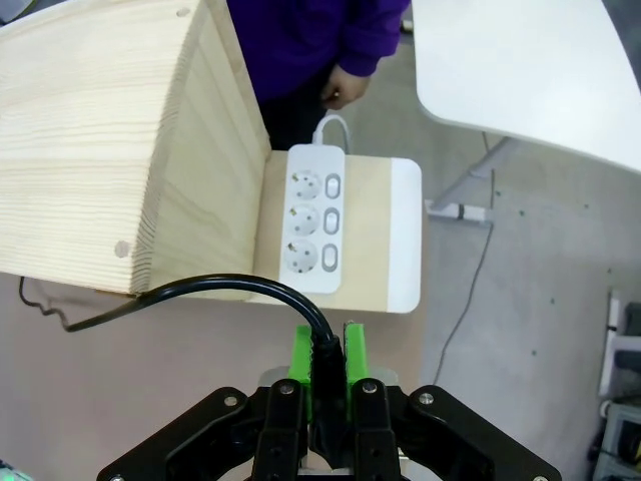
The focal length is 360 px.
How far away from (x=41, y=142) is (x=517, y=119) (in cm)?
66.0

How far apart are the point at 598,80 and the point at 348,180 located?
65.6 centimetres

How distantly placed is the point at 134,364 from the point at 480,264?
1.332 m

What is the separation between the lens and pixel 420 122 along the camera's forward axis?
1511 millimetres

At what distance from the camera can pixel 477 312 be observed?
1377 mm

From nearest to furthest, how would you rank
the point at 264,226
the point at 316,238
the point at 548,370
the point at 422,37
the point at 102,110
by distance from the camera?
the point at 102,110, the point at 316,238, the point at 264,226, the point at 422,37, the point at 548,370

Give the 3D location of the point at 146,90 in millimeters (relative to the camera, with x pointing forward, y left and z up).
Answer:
(164, 92, 83)

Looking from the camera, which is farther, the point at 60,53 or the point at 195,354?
the point at 195,354

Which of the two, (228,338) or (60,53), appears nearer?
(60,53)

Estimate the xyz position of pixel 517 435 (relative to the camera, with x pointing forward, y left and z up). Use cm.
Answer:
(128.0, -85.7, -81.8)

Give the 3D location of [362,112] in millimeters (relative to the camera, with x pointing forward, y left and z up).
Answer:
(1515, -178, 595)

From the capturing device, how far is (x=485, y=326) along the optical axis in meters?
1.367

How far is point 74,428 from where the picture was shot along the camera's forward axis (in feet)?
1.473

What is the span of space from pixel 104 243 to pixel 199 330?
1.153 ft

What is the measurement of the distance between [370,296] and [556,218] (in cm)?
145.6

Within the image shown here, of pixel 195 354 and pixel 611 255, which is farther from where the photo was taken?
pixel 611 255

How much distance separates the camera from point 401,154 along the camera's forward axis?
58.32 inches

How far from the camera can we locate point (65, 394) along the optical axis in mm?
458

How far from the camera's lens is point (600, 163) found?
1498 mm

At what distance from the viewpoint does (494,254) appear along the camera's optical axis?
1.418 meters

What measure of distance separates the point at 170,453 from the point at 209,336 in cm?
42.1

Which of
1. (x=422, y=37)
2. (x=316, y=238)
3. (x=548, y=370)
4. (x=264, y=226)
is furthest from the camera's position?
(x=548, y=370)

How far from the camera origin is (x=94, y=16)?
175mm
